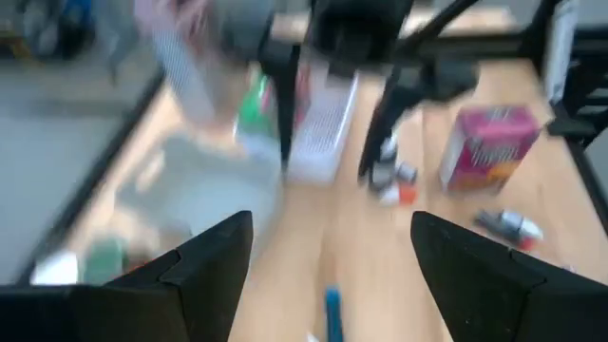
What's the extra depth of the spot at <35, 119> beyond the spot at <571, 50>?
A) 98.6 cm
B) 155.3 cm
B

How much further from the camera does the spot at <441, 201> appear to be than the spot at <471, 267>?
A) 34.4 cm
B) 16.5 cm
A

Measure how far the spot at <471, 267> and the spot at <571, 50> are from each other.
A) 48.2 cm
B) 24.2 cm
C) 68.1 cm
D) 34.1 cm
C

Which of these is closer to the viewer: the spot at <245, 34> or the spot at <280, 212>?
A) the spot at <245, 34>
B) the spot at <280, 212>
A

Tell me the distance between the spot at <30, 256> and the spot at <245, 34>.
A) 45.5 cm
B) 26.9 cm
A

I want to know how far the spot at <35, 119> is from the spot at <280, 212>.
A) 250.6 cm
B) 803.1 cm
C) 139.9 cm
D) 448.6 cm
A

